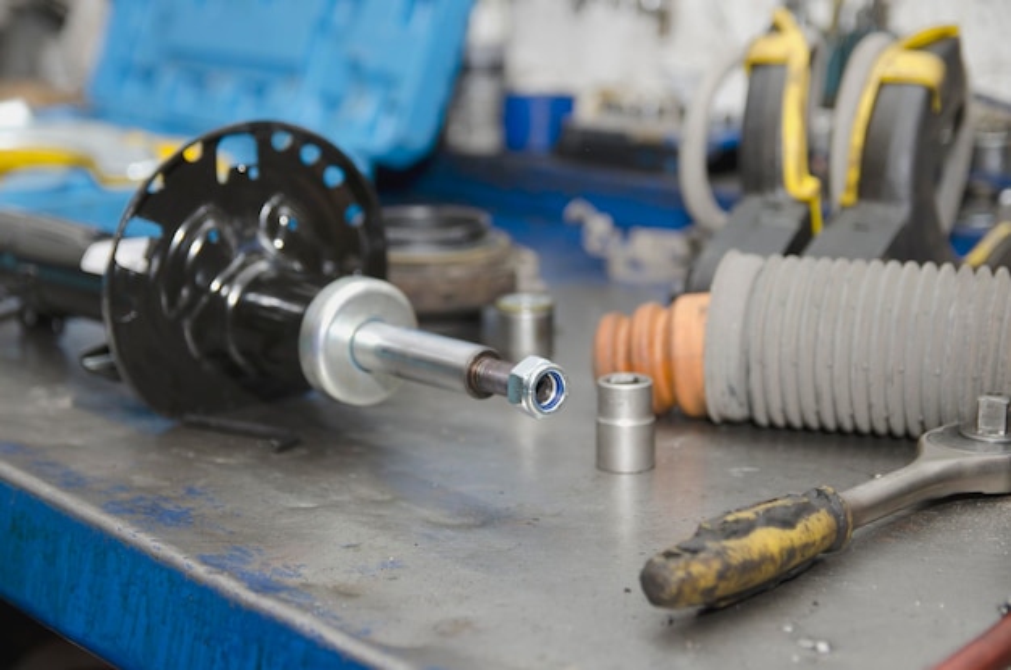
estimated width of the chrome nut at (536, 386) - 0.022 metres.
length of the black metal part at (233, 263) - 0.145 metres.
measured depth of the chrome nut at (536, 386) - 0.819 metres.
